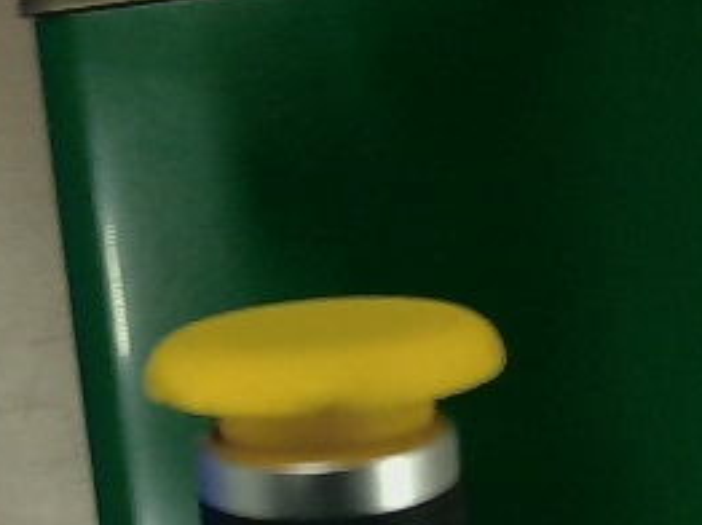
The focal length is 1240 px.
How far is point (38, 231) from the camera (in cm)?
35.9
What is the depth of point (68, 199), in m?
0.29
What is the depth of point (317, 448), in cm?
14.2
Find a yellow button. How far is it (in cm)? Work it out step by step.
Position in the image: (312, 376)
Edge pixels: (146, 377), (491, 377)
Span in pixels = 491 − 146 = 345 px
True span ≈ 4.3 cm
Distance = focal length × true span / span in pixels = 1240 × 4.3 / 345 = 15.5 cm
